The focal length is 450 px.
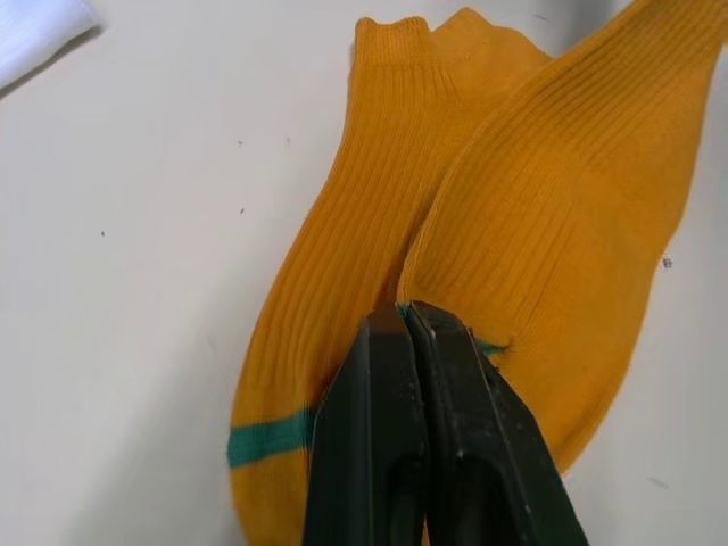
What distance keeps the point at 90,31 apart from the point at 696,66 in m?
0.238

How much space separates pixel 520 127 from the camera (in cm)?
13.1

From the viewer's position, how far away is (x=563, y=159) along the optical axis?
5.16 inches

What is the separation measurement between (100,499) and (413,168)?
11.9cm

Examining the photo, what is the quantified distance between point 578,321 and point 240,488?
88 millimetres

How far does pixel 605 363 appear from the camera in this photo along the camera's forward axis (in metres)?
0.113

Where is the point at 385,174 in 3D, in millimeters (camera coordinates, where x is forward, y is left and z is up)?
(129, -6, 28)

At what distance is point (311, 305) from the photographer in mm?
105

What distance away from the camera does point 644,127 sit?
139 mm

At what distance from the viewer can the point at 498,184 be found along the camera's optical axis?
123 millimetres

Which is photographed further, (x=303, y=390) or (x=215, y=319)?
(x=215, y=319)

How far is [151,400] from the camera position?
0.118m

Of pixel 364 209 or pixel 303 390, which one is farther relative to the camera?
pixel 364 209

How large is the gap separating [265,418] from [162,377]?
45 mm

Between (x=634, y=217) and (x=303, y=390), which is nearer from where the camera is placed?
(x=303, y=390)

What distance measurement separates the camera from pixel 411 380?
0.218 feet

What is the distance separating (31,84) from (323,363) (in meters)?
0.173

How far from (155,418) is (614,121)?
0.523 ft

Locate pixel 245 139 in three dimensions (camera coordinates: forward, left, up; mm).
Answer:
(163, 43, 48)

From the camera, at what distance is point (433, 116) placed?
14.6cm

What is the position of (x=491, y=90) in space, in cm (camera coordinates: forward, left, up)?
(15.3, -4.4, 6.2)
